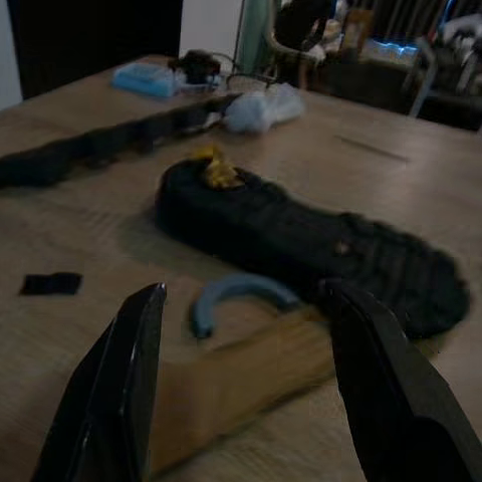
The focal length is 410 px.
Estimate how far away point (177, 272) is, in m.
0.243
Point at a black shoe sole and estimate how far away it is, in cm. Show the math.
Position in the image: (308, 246)
Endpoints: (159, 187), (469, 308)
Apparent size = √((469 - 159)² + (308 - 187)²) = 333 px
Physical size ≈ 19.4 cm
Depth = focal length · physical size / apparent size = 410 · 19.4 / 333 = 23.9 cm
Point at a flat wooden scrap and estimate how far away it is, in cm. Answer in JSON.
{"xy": [238, 386], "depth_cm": 17.6}
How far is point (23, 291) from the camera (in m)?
0.213
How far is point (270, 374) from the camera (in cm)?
18.2
